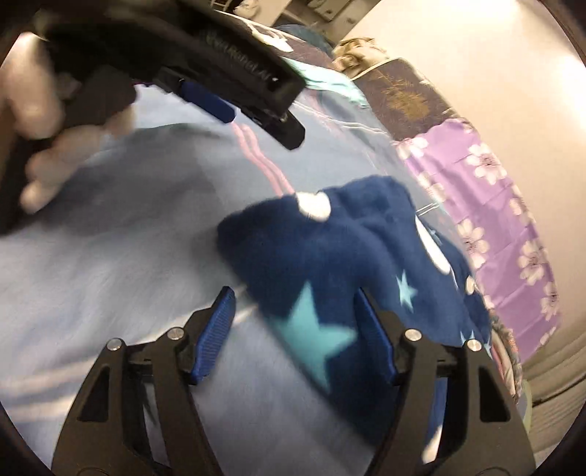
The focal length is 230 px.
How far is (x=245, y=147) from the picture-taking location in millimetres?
222

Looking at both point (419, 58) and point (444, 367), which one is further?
point (419, 58)

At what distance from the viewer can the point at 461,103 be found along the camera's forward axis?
0.859 metres

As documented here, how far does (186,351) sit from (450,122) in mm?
1360

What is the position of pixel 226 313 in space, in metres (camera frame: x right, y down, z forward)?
(-0.032, 0.040, 0.102)

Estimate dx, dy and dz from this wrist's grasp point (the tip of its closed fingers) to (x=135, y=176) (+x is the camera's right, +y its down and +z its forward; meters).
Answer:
(-0.115, -0.077, 0.002)

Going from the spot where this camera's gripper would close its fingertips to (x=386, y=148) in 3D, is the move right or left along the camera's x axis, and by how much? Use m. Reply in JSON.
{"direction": "right", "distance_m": 0.315}

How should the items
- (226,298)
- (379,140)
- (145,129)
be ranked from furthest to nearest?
1. (379,140)
2. (145,129)
3. (226,298)

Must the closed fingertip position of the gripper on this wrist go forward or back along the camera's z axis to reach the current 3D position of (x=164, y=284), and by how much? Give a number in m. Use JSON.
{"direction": "back", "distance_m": 0.020}

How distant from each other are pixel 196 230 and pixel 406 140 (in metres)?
1.110

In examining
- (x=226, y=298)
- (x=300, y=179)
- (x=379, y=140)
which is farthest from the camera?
(x=379, y=140)

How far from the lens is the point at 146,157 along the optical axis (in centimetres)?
14.4

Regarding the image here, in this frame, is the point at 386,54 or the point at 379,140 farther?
the point at 386,54

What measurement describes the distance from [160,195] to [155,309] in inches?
3.14

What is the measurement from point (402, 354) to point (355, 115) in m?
0.688

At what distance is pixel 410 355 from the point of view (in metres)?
0.066

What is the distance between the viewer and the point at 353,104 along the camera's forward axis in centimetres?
62.5

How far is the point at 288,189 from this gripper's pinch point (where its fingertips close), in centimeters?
11.9

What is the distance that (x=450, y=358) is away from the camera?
0.063 m

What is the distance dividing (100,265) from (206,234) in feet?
0.243

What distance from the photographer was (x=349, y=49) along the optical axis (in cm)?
102.0

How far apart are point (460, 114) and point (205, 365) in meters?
1.467

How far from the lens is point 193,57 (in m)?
0.072

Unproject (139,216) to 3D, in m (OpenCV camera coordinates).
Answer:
(-0.098, -0.010, 0.120)

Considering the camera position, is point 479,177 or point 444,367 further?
point 479,177

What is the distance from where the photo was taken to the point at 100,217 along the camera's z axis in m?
0.102

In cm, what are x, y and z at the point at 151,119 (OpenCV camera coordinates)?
(-13.7, -11.0, 16.8)
